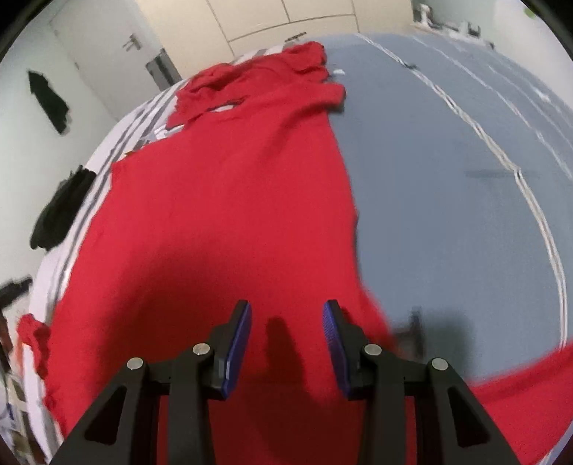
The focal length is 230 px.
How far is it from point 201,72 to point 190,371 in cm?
73.8

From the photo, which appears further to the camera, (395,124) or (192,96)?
(192,96)

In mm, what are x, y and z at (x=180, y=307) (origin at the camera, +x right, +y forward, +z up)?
(-95, 181, -66)

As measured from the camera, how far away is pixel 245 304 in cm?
10.6

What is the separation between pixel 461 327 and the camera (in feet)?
0.38

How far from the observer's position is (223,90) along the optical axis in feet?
1.32

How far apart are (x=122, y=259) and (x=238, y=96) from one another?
336mm

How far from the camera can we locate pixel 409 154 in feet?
0.68

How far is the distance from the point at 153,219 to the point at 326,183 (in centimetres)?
21.7

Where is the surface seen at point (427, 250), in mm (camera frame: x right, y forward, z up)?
(109, 153, -12)

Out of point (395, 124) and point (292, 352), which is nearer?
point (292, 352)

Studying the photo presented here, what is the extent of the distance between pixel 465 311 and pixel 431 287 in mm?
34

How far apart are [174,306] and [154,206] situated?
15.8 centimetres

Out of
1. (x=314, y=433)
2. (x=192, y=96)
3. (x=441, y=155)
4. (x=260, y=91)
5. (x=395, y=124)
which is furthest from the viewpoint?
(x=192, y=96)

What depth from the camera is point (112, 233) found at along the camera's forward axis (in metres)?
0.28

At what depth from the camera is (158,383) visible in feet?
0.19

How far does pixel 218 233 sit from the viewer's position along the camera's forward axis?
0.21 metres

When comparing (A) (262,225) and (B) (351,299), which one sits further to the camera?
(A) (262,225)

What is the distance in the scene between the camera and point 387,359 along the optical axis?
0.07 m

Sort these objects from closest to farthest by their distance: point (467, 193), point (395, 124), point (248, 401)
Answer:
point (248, 401), point (467, 193), point (395, 124)

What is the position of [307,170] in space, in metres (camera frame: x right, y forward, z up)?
(0.021, 0.223, 0.062)

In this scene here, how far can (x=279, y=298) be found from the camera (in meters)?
0.16

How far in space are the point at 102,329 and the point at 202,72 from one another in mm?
679
